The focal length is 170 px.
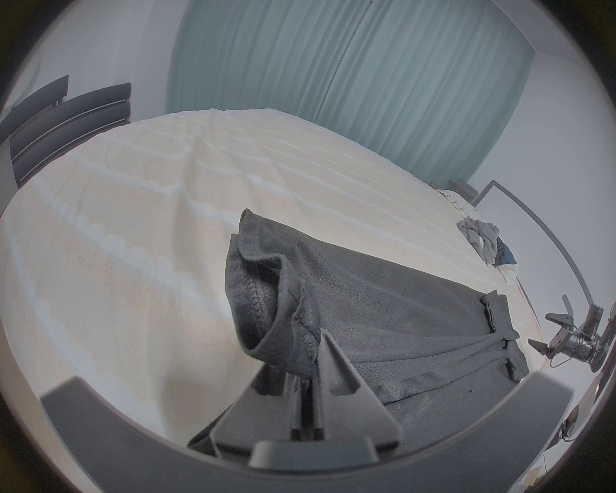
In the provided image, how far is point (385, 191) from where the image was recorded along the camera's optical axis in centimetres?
37.7

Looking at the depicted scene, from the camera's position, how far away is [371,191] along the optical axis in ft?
1.088

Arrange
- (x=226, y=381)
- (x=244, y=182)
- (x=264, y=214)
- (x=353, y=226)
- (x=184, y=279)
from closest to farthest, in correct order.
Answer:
(x=226, y=381), (x=184, y=279), (x=264, y=214), (x=244, y=182), (x=353, y=226)

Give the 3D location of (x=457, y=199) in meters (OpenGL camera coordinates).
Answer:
(1.197, 0.375, -1.013)

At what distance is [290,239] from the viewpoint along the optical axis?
0.468 feet

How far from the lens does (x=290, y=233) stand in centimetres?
14.6

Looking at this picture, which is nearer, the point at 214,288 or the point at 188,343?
the point at 188,343

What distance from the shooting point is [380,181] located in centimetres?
42.6

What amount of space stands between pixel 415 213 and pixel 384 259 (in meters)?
0.270

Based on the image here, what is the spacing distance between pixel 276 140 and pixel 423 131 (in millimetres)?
1525

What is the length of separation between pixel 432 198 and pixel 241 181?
3.082 ft

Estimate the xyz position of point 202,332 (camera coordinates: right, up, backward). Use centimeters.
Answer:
(-5.8, -4.8, -7.7)

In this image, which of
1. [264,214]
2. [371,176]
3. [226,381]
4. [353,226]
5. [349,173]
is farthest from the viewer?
[371,176]

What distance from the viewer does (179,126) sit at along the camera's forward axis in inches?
9.63

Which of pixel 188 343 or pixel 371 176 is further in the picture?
pixel 371 176

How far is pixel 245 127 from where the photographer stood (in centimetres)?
36.0

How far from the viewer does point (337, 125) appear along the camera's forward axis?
1.190 m

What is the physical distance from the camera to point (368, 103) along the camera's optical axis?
1.030 m

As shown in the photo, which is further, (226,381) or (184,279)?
(184,279)

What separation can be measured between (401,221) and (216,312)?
32.1 centimetres

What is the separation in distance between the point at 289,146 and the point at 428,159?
160.0 cm

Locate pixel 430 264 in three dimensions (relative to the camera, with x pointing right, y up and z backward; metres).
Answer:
(0.193, -0.029, -0.224)

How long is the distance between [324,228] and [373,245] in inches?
2.62
